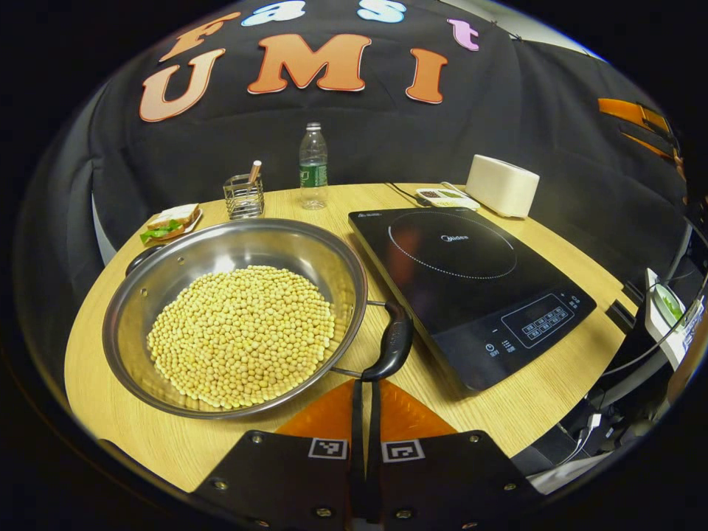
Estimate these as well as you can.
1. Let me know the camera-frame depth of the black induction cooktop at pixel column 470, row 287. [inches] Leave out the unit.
9.2
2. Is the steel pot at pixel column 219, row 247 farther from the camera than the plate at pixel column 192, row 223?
Nope
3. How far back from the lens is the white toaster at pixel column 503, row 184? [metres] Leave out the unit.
0.487
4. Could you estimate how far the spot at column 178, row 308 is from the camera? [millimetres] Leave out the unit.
228
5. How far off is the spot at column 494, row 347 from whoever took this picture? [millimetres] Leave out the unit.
168
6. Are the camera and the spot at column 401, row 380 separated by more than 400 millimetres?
Nope
